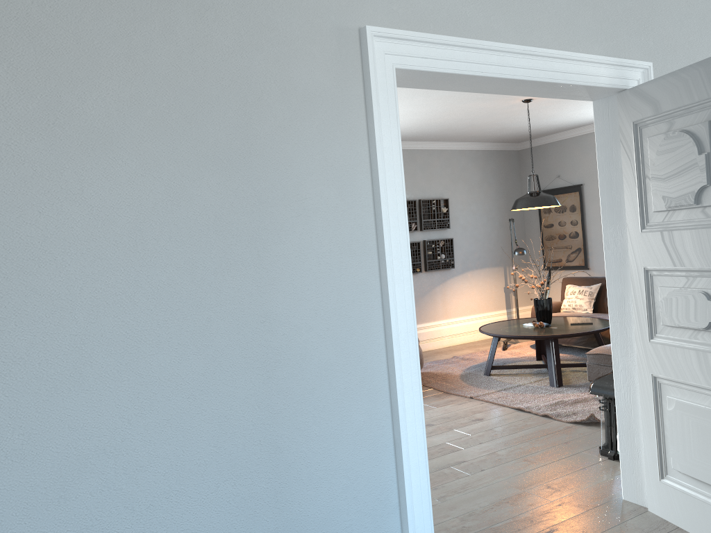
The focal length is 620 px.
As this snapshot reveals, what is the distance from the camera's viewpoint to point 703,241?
2.59m

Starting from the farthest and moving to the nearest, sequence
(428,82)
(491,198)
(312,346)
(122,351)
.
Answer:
(491,198), (428,82), (312,346), (122,351)

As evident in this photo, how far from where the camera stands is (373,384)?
219cm

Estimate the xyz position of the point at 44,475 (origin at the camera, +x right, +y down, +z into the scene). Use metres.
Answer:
(-0.84, 0.57, 1.66)

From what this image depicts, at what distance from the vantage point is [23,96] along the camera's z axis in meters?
1.66

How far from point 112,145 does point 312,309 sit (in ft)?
2.65

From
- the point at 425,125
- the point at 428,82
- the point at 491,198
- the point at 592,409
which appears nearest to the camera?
the point at 428,82

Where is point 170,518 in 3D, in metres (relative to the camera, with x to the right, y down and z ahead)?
(-0.55, 0.76, 1.82)

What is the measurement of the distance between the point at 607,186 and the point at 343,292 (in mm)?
1716

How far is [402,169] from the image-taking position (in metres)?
2.26

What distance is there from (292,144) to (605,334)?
535 cm

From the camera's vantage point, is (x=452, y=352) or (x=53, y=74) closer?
(x=53, y=74)

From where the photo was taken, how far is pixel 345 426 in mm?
2132

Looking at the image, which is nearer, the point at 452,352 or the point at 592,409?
the point at 592,409

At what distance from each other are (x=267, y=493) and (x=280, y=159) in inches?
42.7

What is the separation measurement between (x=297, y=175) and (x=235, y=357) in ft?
2.07

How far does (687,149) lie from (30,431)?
2.64m

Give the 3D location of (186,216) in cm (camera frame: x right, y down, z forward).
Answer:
(-51, -14, 187)

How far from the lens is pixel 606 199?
123 inches

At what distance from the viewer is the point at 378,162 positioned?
2177 millimetres

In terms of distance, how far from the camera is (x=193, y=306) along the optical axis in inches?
73.8

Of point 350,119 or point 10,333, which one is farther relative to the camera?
point 350,119

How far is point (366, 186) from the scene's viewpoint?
220 centimetres
